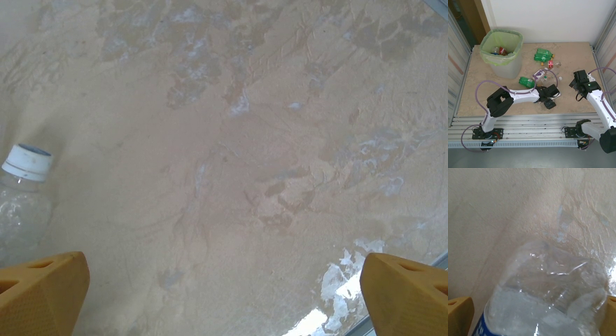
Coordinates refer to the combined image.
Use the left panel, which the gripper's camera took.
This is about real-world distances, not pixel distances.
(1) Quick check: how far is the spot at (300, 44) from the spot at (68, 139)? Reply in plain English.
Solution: 23.0 cm or so.
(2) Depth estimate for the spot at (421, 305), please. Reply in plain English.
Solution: 6.6 cm, roughly.
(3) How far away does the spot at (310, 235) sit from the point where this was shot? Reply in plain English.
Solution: Close to 22.5 cm.
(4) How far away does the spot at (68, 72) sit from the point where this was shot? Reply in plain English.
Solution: Depth: 26.6 cm.
